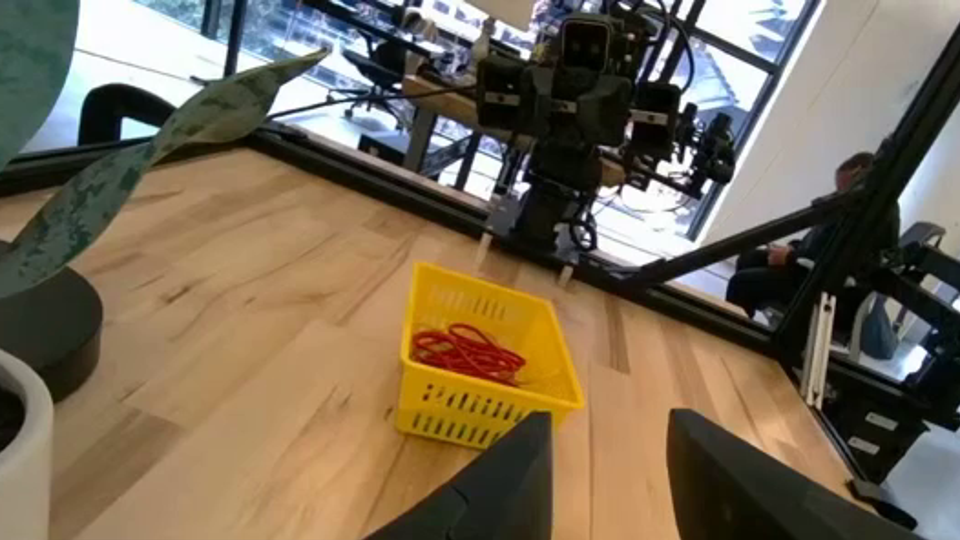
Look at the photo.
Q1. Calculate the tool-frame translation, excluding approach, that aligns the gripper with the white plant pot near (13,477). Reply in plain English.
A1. Correction is 0.172 m left and 0.043 m down.

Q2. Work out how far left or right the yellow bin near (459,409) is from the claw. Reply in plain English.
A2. For the yellow bin: 0.072 m left.

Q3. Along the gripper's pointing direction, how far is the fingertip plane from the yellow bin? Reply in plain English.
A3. 0.217 m from the fingertips.

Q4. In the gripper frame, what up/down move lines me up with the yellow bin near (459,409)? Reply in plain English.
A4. It's 0.105 m down.

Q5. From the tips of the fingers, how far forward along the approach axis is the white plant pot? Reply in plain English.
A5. Roughly 0.050 m.

